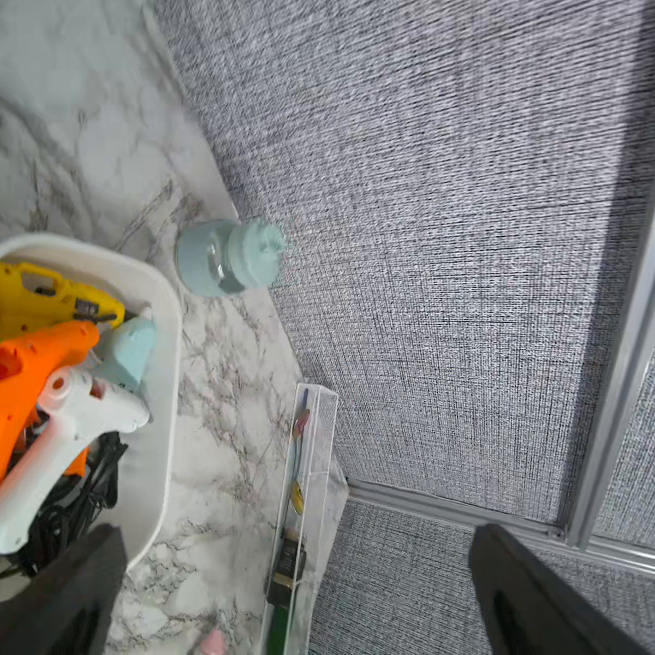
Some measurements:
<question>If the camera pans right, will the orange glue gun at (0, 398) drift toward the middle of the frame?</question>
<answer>no</answer>
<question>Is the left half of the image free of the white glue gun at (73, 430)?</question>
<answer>no</answer>
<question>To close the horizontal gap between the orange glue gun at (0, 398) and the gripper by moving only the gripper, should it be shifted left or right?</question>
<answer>left</answer>
